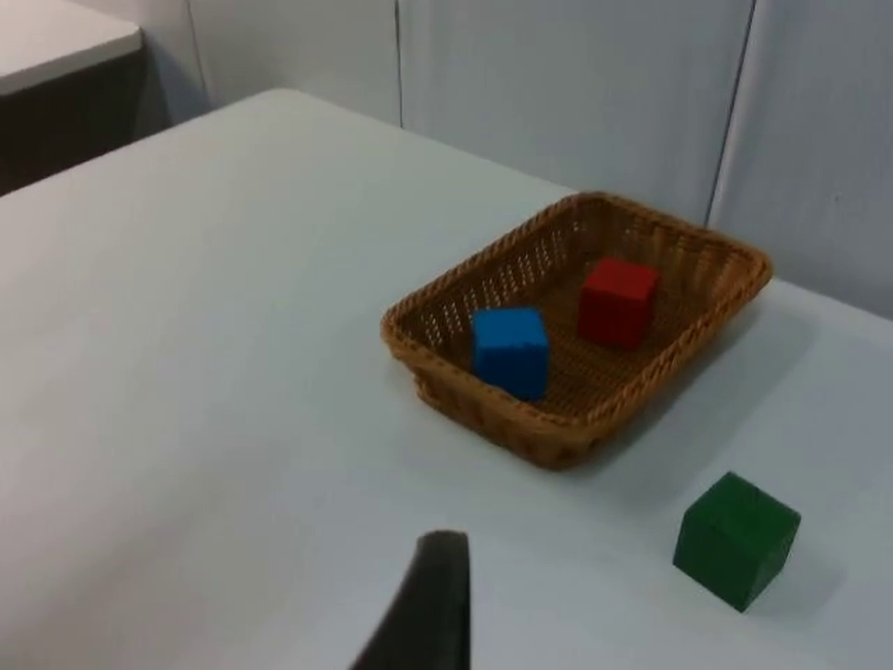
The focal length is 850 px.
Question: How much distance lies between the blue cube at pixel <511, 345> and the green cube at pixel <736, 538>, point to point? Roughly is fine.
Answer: 199mm

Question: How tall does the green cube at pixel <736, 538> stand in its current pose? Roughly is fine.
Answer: 49mm

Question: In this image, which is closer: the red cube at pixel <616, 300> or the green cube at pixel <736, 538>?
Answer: the green cube

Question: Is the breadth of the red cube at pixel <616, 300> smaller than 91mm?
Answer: yes

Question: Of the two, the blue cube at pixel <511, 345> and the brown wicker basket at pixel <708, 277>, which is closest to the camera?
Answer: the blue cube

